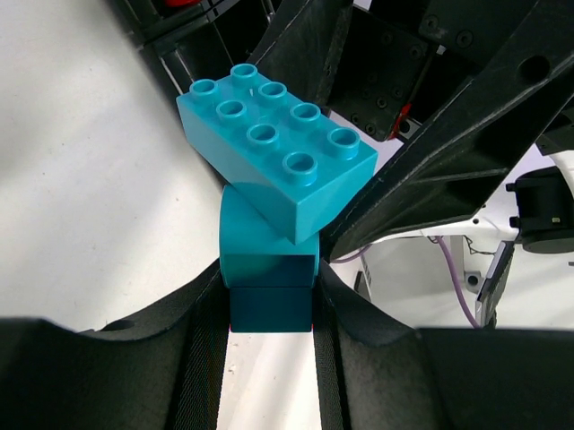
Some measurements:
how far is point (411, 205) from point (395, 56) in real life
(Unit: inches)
2.7 inches
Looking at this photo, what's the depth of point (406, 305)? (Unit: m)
1.230 meters
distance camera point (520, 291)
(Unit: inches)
40.8 inches
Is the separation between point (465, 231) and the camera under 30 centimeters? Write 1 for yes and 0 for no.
0
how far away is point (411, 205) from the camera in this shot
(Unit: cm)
12.7 centimeters
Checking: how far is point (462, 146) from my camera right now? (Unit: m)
0.110 meters
